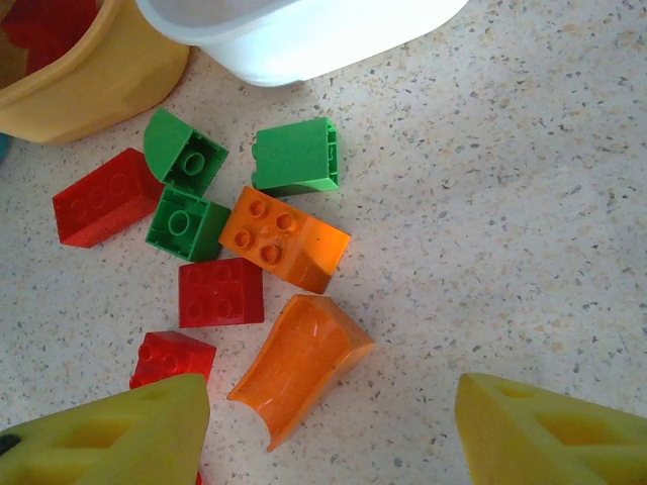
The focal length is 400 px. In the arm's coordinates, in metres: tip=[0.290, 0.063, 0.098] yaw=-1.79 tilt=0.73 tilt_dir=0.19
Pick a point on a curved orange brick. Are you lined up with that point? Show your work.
Curved orange brick: pixel (303, 359)
Going straight down, the gripper lands at: (398, 361)
Gap right in the image: about -0.034 m
Gap up in the image: about 0.003 m
Image right, in the arm's axes = (cos(yaw), sin(yaw)) = (cos(-1.79), sin(-1.79)) = (-0.217, -0.976)
Image up, in the arm's axes = (-sin(yaw), cos(yaw)) = (0.976, -0.217)
Move = gap right * image right + gap up * image up = -0.034 * (-0.217, -0.976) + 0.003 * (0.976, -0.217) = (0.010, 0.033) m
Goal = tip + move = (0.290, 0.063) + (0.010, 0.033) = (0.300, 0.096) m
Length of the move = sqrt(0.010^2 + 0.033^2) = 0.034 m
Lined up (within 0.02 m)? 0.034 >= 0.02, so no
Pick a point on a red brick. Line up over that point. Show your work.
Red brick: pixel (172, 359)
Going straight down, the gripper lands at: (398, 361)
Gap right in the image: about -0.105 m
Gap up in the image: about 0.001 m
Image right, in the arm's axes = (cos(yaw), sin(yaw)) = (cos(-1.79), sin(-1.79)) = (-0.217, -0.976)
Image up, in the arm's axes = (-sin(yaw), cos(yaw)) = (0.976, -0.217)
Move = gap right * image right + gap up * image up = -0.105 * (-0.217, -0.976) + 0.001 * (0.976, -0.217) = (0.024, 0.102) m
Goal = tip + move = (0.290, 0.063) + (0.024, 0.102) = (0.314, 0.165) m
Length of the move = sqrt(0.024^2 + 0.102^2) = 0.105 m
Lined up before the move (within 0.02 m)? 0.105 >= 0.02, so no
